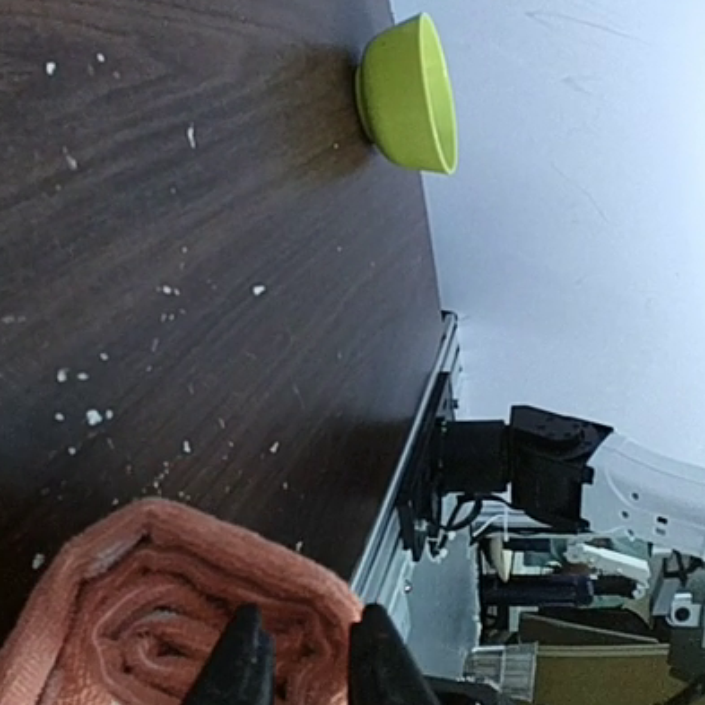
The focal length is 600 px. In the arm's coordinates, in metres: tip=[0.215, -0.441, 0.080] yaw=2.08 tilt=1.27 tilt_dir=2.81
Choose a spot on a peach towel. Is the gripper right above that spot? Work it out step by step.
Peach towel: at (121, 623)
Where the gripper would land: (134, 603)
Gap right in the image ≈ -0.001 m
Gap up in the image ≈ -0.005 m
Image right, in the arm's axes = (cos(yaw), sin(yaw)) = (cos(2.08), sin(2.08)) = (-0.487, 0.873)
Image up, in the arm's axes = (-sin(yaw), cos(yaw)) = (-0.873, -0.487)
Move = gap right × image right + gap up × image up = -0.001 × (-0.487, 0.873) + (-0.005) × (-0.873, -0.487) = (0.005, 0.002) m
Goal = tip + move = (0.215, -0.441) + (0.005, 0.002) = (0.220, -0.439) m
Length of the move = √(0.005² + 0.002²) = 0.005 m
Lined up (within 0.02 m)? 0.005 < 0.02, so yes
